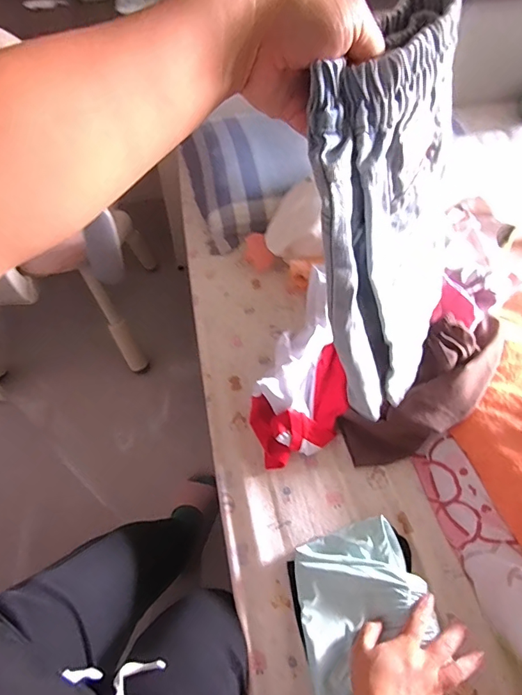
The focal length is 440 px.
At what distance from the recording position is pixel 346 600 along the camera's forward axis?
0.54 m

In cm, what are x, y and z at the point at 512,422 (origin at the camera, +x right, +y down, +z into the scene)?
(33.8, 10.2, 59.8)

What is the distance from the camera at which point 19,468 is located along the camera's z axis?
62.32 inches

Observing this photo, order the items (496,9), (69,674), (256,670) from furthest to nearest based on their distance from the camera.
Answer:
(496,9)
(256,670)
(69,674)

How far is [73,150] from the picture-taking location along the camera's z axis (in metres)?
0.21

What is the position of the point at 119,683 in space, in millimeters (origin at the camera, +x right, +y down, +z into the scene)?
(-150, 357, 461)

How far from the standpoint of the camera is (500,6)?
1.26 metres

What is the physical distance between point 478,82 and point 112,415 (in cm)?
161.9

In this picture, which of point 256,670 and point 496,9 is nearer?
point 256,670

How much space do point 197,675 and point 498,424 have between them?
1.574 ft

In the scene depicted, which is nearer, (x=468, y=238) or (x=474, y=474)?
(x=474, y=474)

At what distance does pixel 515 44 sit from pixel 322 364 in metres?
1.22

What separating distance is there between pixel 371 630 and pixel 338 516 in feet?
0.47

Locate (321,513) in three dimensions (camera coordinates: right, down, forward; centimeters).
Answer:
(8.5, 23.5, 62.0)

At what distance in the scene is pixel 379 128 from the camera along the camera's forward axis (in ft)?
0.96

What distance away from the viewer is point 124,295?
4.927 ft

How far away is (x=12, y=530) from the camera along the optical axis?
5.305 feet

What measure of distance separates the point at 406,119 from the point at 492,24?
135.4 centimetres

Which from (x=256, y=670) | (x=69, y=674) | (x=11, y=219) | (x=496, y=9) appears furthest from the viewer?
(x=496, y=9)

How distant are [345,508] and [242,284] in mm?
456

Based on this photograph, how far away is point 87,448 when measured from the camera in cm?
166.1

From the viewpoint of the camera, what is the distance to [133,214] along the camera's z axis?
4.429ft
